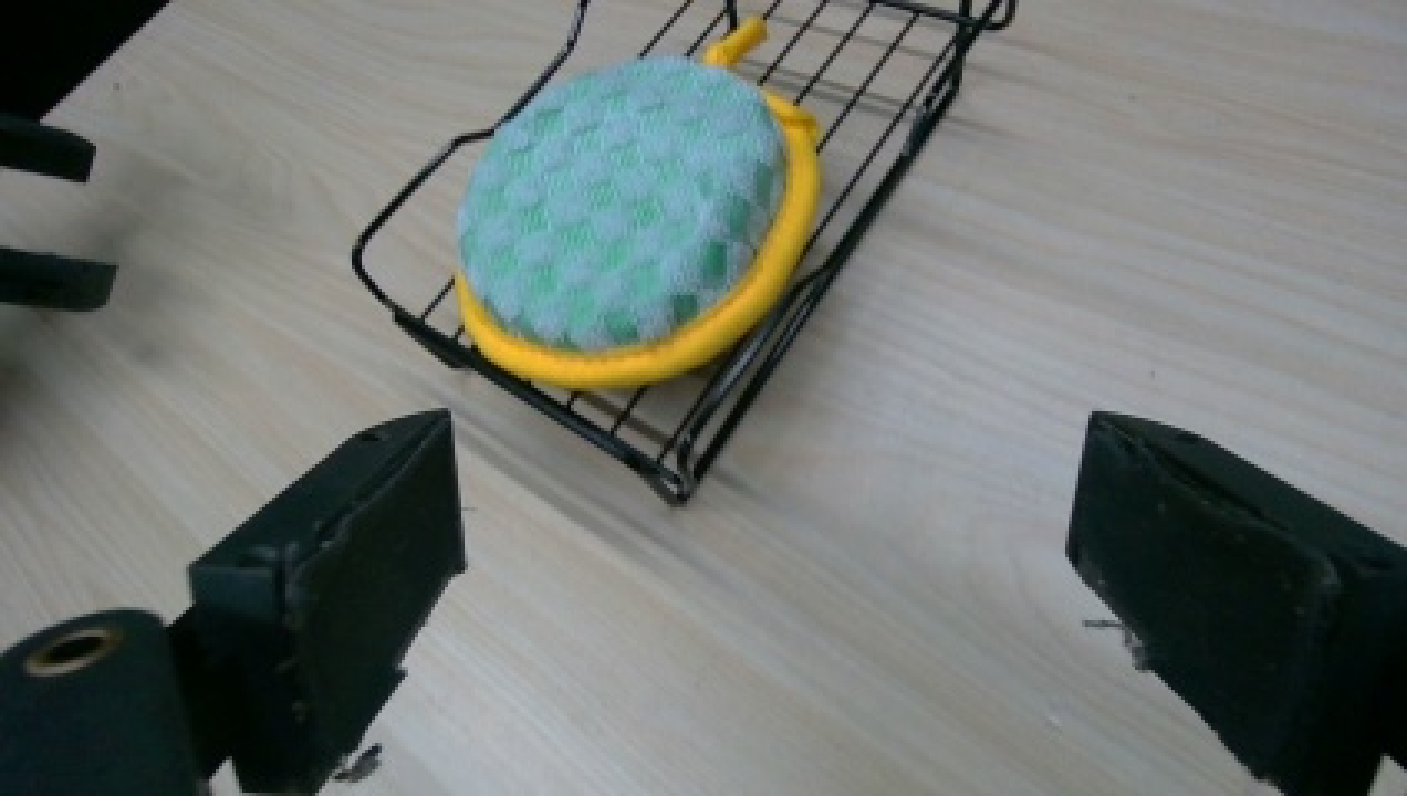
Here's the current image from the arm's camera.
i wonder if the round sponge is wider than 0.06 m
(Y/N) Y
Which of the rack and the round sponge is the camera farther from? the rack
